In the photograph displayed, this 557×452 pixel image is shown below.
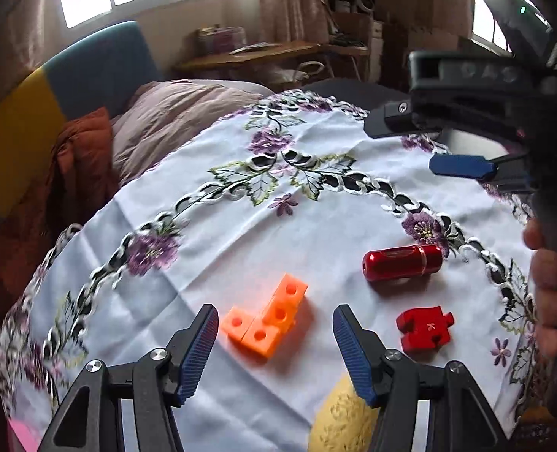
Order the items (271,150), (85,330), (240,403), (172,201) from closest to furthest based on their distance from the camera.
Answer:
1. (240,403)
2. (85,330)
3. (172,201)
4. (271,150)

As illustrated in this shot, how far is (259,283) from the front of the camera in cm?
18.6

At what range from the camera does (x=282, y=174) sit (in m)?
0.271

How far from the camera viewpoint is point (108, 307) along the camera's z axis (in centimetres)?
17.3

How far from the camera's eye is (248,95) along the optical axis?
0.483 meters

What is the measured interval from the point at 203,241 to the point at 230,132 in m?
0.206

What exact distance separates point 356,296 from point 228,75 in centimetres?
86.2

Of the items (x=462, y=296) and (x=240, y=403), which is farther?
(x=462, y=296)

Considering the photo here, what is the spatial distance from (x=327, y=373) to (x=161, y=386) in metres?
0.120

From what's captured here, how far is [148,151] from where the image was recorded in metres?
0.396

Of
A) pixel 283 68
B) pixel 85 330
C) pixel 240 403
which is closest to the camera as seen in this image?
pixel 240 403

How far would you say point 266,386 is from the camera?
13.3cm

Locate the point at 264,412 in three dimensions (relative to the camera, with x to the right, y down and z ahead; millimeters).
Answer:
(-9, 124, 120)

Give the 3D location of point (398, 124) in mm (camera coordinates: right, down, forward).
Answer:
(66, -57, 108)

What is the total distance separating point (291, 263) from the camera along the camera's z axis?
7.76 inches

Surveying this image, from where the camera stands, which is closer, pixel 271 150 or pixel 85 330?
pixel 85 330

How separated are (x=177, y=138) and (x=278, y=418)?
459 mm

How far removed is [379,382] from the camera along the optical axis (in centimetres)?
6.1

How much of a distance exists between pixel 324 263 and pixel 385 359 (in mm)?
127

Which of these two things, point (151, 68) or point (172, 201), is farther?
point (151, 68)

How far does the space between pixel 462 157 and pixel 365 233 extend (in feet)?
0.382

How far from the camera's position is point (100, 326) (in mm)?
160

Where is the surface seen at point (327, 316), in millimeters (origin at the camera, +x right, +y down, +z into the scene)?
(37, 68, 165)
